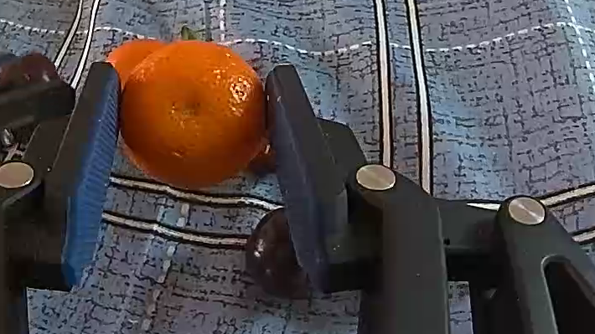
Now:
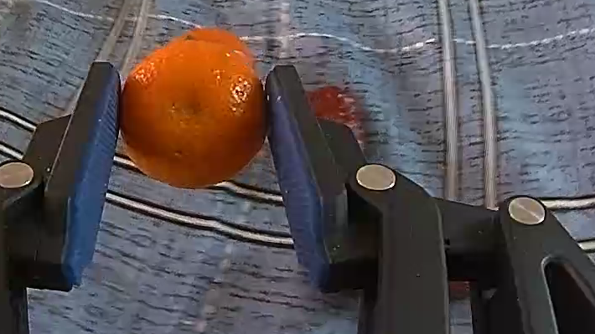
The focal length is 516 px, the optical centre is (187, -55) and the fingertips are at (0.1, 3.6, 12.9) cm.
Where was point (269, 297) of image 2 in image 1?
[207, 296]
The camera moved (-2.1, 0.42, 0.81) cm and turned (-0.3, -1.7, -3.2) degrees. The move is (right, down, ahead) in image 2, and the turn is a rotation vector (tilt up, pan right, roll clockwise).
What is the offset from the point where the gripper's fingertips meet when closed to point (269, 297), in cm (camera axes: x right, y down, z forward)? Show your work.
Same point in image 1: (207, 296)
Lens distortion: too large to triangulate
Depth by eye ~ 12.9 cm
Right of the camera ~ 2.5 cm
Down from the camera ~ 10.8 cm
Offset = (right, down, depth) - fingertips = (2.5, 10.8, 12.9) - (0.1, 3.6, 12.9) = (2.4, 7.2, 0.0) cm
Would the fingertips close on that exact spot? no
